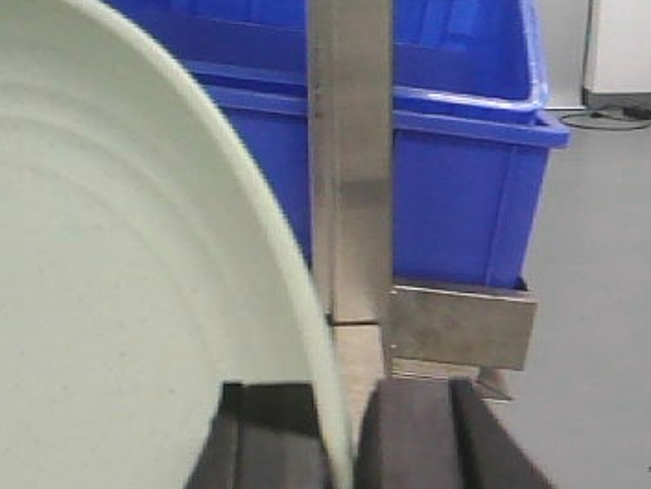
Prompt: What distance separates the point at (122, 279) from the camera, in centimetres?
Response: The point at (122, 279) sits about 15.7cm away.

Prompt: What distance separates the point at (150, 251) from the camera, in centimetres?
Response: The point at (150, 251) sits about 15.4cm away.

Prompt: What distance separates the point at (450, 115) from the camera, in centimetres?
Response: The point at (450, 115) sits about 75.1cm away.

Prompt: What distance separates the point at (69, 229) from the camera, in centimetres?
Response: The point at (69, 229) sits about 16.1cm away.

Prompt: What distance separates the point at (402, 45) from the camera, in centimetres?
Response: The point at (402, 45) sits about 103.3cm away.

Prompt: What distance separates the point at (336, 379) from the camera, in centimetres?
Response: The point at (336, 379) sits about 11.1cm away.

